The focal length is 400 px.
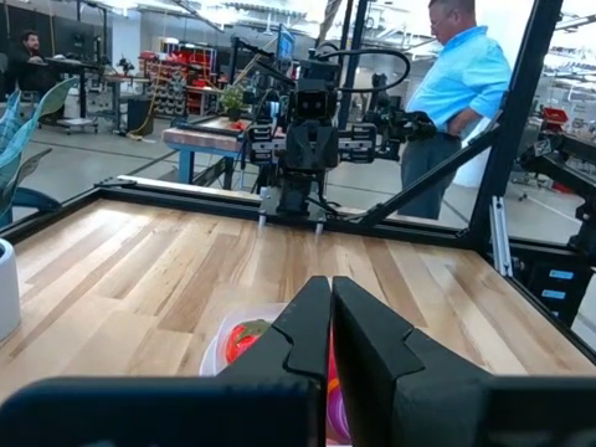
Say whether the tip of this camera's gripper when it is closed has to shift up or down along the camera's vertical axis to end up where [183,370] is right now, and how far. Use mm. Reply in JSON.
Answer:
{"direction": "down", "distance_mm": 111}

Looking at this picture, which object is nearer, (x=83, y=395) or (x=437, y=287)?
(x=83, y=395)

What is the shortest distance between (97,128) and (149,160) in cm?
153.9

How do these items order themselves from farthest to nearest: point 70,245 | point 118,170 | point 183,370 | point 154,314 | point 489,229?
point 118,170 > point 489,229 > point 70,245 > point 154,314 > point 183,370

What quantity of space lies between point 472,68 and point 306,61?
137.2 cm

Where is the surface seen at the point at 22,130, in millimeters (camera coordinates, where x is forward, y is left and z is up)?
(305, 209, 70)

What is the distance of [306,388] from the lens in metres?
0.035

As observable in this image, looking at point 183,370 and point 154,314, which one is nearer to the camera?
point 183,370

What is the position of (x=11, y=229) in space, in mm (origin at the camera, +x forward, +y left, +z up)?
(543, 389, -8)

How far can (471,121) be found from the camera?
175.2cm

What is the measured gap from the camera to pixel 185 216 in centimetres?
74.8

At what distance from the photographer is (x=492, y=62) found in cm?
167.0

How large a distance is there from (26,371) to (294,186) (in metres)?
0.515

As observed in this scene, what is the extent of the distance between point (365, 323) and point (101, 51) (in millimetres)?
5585

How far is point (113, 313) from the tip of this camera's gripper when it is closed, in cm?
38.4

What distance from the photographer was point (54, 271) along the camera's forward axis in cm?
49.2

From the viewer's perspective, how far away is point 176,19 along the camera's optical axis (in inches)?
180.36

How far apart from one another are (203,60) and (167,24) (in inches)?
22.52

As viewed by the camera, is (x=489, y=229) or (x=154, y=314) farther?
(x=489, y=229)

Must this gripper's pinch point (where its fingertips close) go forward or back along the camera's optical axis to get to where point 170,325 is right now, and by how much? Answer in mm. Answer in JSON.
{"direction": "forward", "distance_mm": 309}

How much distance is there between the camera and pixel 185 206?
776 millimetres

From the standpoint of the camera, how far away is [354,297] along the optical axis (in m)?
0.091

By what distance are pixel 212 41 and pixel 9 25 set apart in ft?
6.598

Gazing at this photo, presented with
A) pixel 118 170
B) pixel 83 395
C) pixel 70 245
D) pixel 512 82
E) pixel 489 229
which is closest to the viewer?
pixel 83 395

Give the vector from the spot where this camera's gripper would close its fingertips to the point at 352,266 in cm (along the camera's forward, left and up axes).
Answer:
(52.2, -7.4, -4.7)

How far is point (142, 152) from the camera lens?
443.8 centimetres

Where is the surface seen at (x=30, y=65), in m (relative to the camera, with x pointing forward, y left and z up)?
(4.251, 2.838, 1.679)
